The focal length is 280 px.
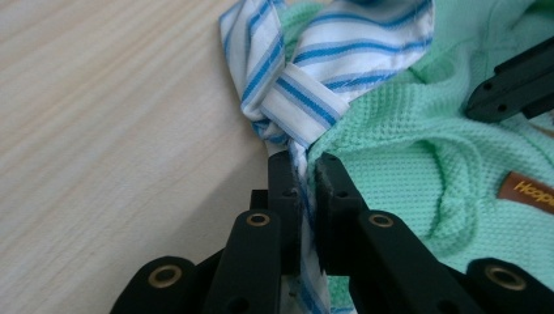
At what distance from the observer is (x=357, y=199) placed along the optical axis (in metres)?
0.07

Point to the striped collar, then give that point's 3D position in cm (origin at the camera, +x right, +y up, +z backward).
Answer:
[307,72], at (1.0, 2.8, -9.5)

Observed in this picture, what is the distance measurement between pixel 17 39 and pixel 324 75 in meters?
0.13

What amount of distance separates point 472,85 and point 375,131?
0.215ft

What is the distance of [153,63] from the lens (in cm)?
12.5

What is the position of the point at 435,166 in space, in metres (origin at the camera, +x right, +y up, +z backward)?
(0.061, -0.004, -0.108)

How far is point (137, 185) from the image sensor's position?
0.11m

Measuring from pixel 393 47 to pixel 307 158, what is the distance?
0.05 metres

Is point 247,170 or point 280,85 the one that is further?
point 247,170

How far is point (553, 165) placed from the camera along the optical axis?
0.12m

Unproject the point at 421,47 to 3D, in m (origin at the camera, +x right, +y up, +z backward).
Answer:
(0.053, 0.040, -0.104)

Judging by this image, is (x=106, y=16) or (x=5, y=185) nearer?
(x=5, y=185)

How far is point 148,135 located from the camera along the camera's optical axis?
114mm

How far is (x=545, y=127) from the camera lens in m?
0.14

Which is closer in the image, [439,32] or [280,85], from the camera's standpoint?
[280,85]

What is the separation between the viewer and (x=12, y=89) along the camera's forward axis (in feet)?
0.36

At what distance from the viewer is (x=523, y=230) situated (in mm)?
100

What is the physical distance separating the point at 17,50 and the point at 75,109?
3.6 centimetres
